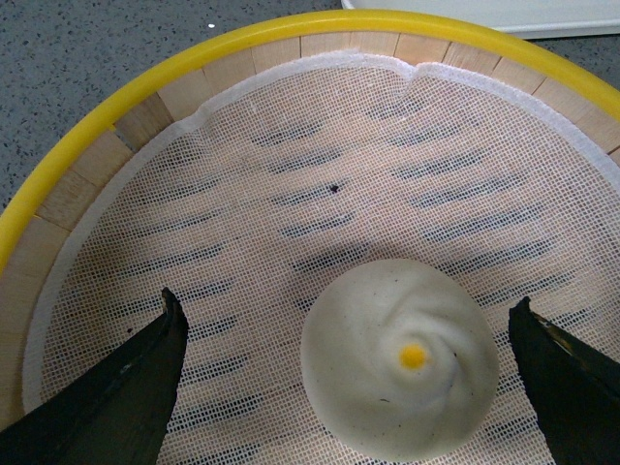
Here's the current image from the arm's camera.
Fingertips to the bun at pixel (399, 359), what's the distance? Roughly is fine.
17 millimetres
